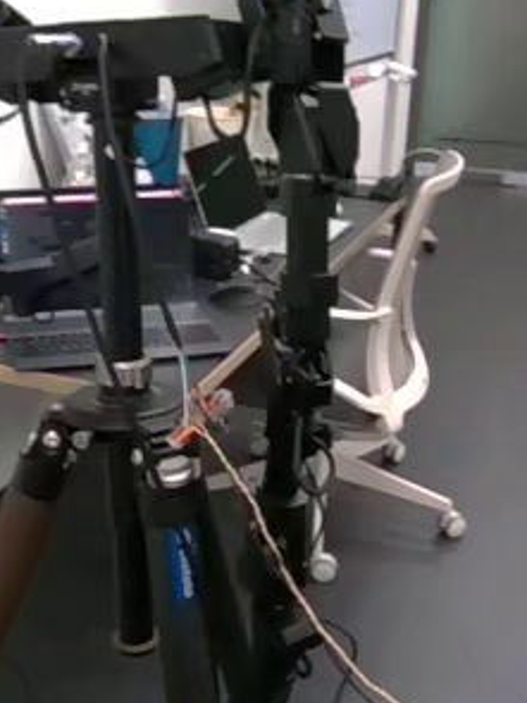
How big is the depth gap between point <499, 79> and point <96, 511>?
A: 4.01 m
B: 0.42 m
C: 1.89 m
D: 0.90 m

A: 4.01 m

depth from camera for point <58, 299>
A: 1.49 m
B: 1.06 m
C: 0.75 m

B: 1.06 m

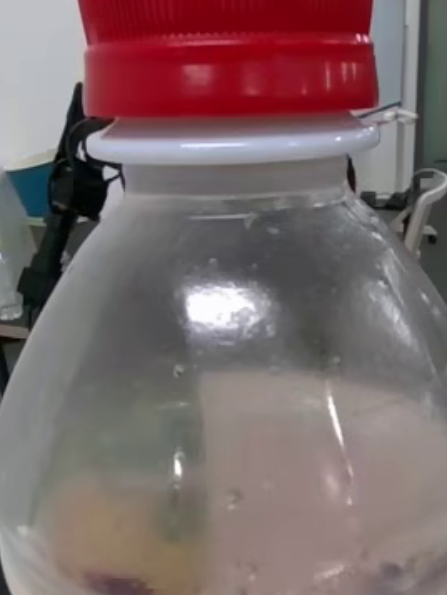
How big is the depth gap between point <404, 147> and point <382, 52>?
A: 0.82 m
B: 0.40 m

A: 0.82 m

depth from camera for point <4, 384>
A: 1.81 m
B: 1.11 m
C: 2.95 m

A: 1.81 m

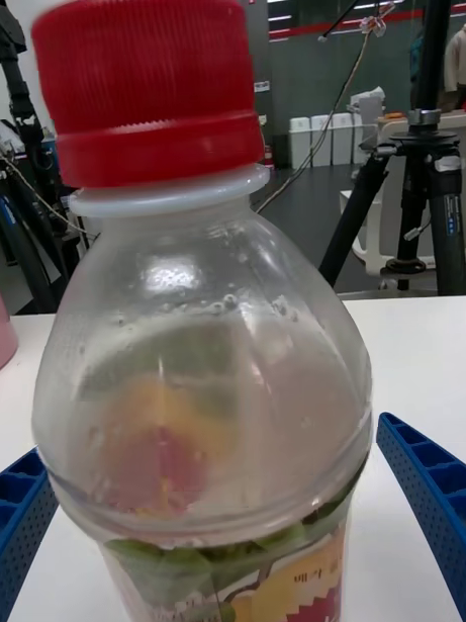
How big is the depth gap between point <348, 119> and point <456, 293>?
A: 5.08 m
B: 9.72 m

A: 5.08 m

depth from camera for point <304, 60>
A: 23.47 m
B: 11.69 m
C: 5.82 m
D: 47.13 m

C: 5.82 m

